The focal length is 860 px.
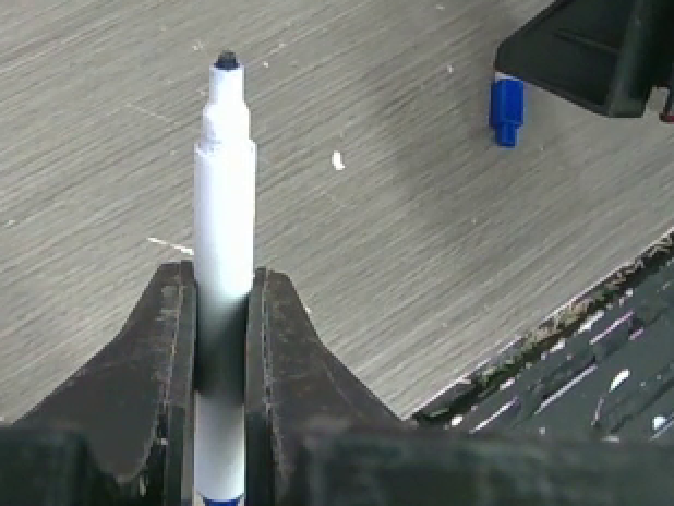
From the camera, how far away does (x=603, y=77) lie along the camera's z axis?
0.348 m

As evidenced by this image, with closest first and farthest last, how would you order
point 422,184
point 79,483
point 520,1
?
point 79,483 < point 422,184 < point 520,1

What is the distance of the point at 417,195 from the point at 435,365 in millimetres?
80

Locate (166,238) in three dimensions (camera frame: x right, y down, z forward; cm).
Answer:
(-7.5, -0.6, 37.1)

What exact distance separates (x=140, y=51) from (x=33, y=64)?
4.9 cm

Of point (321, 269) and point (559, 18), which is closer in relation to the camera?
point (559, 18)

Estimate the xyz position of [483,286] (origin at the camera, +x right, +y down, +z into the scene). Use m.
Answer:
(0.068, 0.015, 0.417)

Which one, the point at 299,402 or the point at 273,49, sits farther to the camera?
the point at 273,49

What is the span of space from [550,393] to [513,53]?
15.8cm

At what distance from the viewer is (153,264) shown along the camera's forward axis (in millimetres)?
367

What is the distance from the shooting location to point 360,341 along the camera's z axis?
39.2cm

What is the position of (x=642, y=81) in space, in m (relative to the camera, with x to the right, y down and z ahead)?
(0.113, -0.064, 0.329)

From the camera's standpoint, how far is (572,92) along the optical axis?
1.183 feet

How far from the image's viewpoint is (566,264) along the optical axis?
433mm

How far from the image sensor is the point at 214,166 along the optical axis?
0.122 m

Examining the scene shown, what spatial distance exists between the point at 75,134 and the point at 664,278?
29.7cm

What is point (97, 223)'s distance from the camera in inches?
14.25

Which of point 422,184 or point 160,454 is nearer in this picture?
point 160,454

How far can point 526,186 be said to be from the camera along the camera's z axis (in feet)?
1.422

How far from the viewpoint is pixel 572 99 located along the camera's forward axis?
35.7 centimetres

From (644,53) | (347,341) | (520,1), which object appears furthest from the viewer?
(520,1)

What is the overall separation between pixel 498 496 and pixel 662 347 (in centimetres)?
43.5

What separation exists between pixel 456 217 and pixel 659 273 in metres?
0.111
